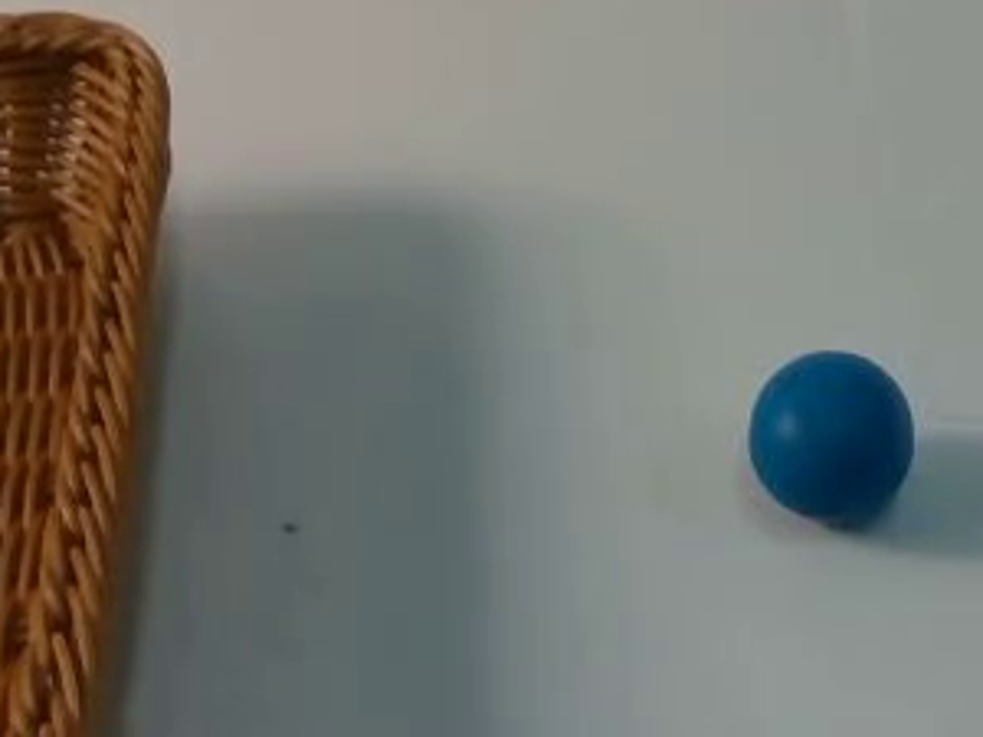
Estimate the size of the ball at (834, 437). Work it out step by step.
Physical size ≈ 4.2 cm
Edges: (751, 407), (908, 465)
Size in pixels = sqrt((908 - 751)^2 + (465 - 407)^2) = 167 px
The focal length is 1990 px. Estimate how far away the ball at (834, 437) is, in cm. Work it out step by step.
Depth = focal length * physical size / size in pixels = 1990 * 4.2 / 167 = 50.0 cm
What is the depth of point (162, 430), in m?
0.55
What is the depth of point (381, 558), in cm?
51.6
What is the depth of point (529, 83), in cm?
64.9
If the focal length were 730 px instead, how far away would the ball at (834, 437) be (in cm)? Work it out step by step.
Depth = focal length * physical size / size in pixels = 730 * 4.2 / 167 = 18.4 cm
